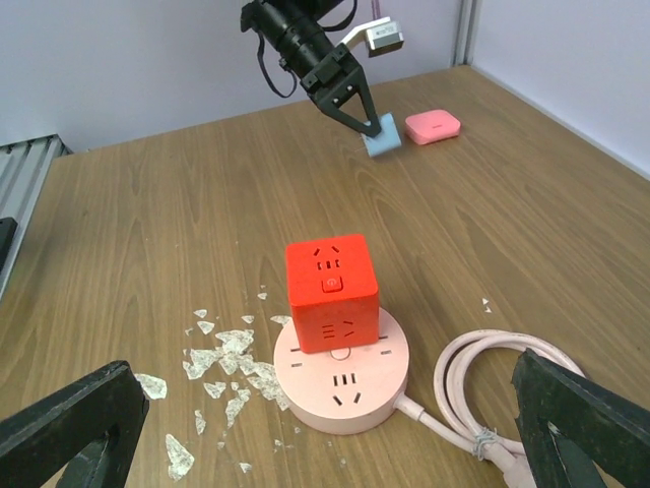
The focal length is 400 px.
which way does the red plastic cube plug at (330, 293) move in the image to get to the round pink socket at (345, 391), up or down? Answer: Down.
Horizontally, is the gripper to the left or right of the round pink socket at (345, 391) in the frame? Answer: Left.
